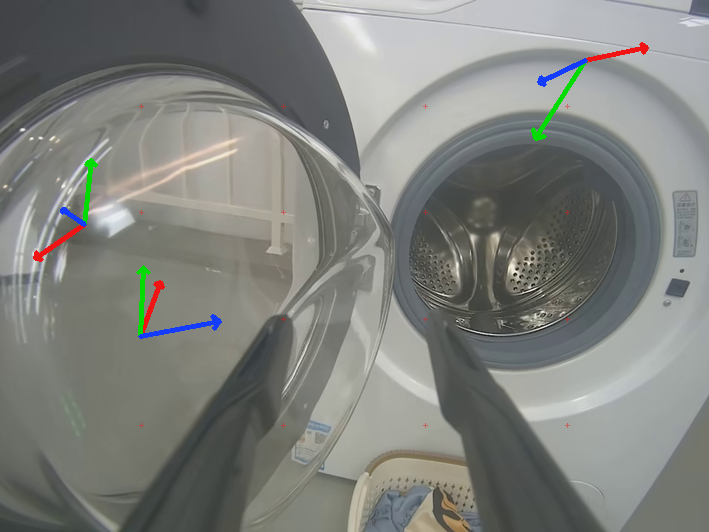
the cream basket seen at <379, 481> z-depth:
559 millimeters
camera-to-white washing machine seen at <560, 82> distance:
367 millimeters
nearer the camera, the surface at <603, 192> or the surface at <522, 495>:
the surface at <522, 495>
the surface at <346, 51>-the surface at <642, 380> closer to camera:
the surface at <346, 51>
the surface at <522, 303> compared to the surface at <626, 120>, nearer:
the surface at <626, 120>
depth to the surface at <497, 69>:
373 millimeters
